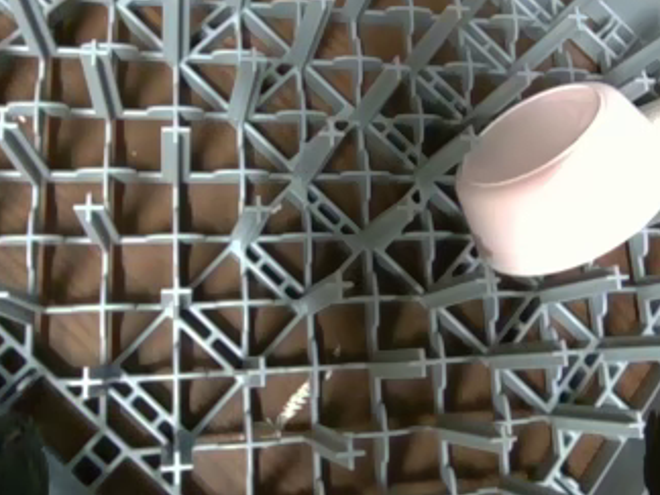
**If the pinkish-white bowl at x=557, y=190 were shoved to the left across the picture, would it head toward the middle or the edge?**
The middle

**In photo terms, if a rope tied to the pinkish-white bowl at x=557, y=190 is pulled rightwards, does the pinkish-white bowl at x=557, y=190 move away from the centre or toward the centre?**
Away from the centre

